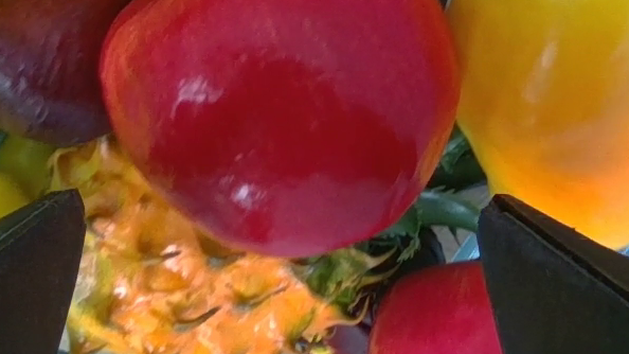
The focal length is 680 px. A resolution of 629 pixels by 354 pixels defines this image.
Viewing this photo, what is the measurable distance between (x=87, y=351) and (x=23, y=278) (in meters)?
0.10

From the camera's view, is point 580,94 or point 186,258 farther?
point 186,258

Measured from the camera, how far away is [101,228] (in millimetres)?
188

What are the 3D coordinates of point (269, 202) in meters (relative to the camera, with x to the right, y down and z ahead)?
(-0.009, 0.005, 0.136)

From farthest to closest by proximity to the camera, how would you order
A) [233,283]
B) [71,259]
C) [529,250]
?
[233,283] > [71,259] > [529,250]

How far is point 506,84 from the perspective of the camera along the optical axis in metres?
0.17

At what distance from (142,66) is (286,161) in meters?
0.03

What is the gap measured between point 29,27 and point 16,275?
8.4 cm

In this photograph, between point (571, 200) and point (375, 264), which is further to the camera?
point (375, 264)

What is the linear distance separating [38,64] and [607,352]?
0.480 ft

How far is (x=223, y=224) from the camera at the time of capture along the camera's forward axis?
142 mm

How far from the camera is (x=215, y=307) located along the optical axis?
0.20 m

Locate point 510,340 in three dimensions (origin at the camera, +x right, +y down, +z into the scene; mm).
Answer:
(37, 31, 133)

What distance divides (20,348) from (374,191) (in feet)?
0.23

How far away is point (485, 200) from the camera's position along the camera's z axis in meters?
0.21

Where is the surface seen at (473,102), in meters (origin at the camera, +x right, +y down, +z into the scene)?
(0.041, -0.019, 0.178)

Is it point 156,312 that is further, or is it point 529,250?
point 156,312

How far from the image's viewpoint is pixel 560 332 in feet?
0.36

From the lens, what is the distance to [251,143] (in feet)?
0.43

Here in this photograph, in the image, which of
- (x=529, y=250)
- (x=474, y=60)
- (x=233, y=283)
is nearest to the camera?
(x=529, y=250)

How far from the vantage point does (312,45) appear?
0.12 meters

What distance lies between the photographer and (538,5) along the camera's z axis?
15.9 cm

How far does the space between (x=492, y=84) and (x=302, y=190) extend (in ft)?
0.21
